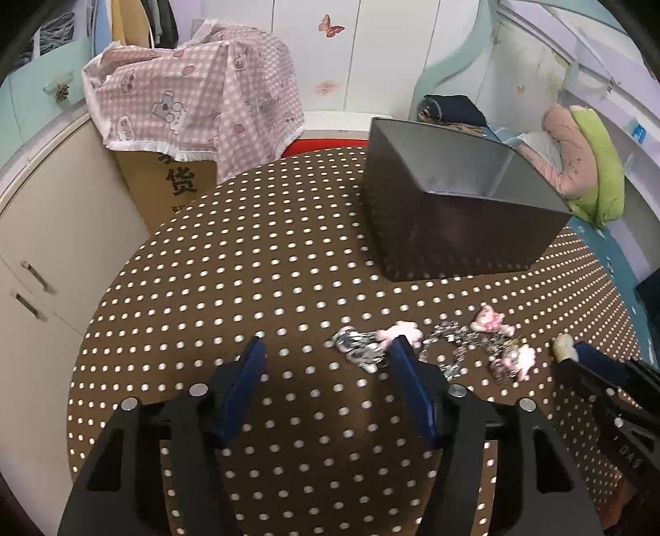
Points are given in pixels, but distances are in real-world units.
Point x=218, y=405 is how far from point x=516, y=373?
15.9 centimetres
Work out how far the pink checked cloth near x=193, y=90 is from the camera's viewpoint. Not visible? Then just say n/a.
40.9 centimetres
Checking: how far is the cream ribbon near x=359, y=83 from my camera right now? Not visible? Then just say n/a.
n/a
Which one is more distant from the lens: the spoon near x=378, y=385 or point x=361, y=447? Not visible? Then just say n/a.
n/a
